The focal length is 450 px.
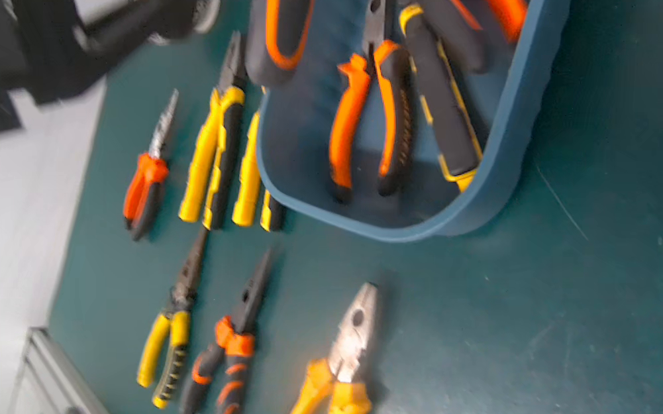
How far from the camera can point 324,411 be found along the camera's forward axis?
0.298 meters

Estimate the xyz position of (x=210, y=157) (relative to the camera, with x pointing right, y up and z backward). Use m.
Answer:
(-0.117, 0.044, -0.423)

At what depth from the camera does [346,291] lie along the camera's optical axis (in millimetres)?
307

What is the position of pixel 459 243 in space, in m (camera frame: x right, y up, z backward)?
(0.074, -0.020, -0.264)

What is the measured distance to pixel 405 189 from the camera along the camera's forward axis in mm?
291

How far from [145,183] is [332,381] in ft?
1.033

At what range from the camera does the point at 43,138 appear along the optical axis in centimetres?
62.0

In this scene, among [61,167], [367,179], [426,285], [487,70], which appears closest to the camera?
[487,70]

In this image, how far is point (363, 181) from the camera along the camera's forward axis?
312 mm

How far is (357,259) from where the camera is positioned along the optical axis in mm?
307

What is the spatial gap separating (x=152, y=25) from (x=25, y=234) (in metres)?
0.588

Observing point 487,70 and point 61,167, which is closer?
point 487,70

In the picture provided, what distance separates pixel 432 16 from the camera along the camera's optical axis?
25.5 cm

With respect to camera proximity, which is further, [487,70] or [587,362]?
[487,70]

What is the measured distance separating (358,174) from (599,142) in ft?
0.470

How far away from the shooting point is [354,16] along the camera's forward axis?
313 mm

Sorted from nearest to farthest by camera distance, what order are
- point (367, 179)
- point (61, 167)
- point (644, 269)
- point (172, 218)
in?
1. point (644, 269)
2. point (367, 179)
3. point (172, 218)
4. point (61, 167)

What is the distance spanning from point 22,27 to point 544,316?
25.5cm

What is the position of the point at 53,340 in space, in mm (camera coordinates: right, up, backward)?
(-401, -179, -619)

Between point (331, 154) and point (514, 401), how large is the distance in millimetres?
179

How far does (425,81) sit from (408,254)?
9.8cm

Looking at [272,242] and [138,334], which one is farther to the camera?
[138,334]

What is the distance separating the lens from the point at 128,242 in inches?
20.38
